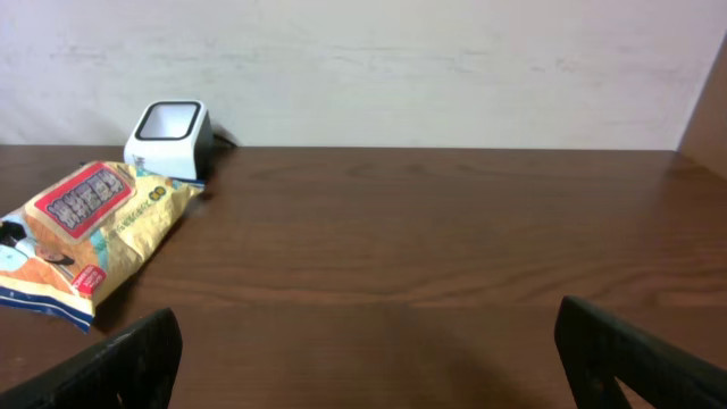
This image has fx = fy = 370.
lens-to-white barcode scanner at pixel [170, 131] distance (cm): 47.2
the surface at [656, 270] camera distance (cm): 35.1
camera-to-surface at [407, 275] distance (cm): 34.3
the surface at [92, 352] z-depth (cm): 7.3
